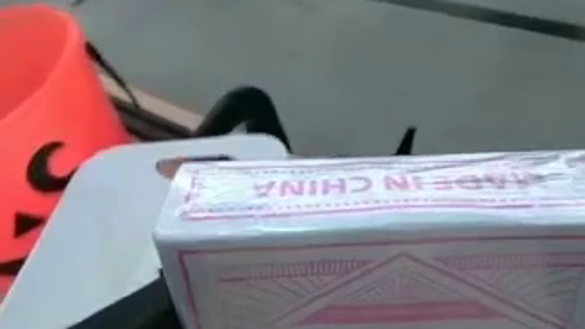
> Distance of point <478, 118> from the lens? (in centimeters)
149.3cm
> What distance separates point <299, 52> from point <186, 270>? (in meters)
1.881m
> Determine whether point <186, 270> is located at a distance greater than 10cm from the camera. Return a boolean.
false
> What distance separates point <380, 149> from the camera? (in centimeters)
151.6cm
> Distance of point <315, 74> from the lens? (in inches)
71.6in
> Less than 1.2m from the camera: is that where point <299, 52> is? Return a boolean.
false
